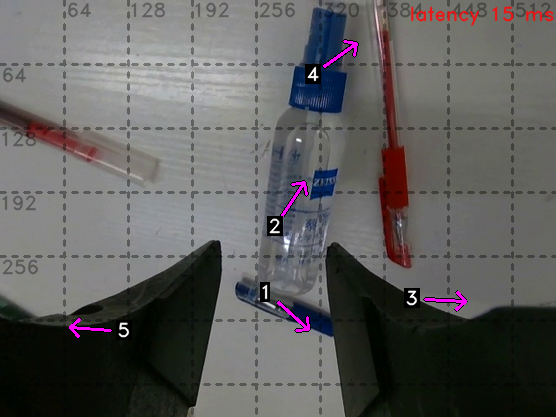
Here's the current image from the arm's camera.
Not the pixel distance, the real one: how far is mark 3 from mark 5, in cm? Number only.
20.0
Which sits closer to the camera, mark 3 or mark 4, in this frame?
mark 4
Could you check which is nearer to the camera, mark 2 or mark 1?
mark 2
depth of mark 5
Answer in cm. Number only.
4.8
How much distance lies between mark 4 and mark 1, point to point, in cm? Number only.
16.4
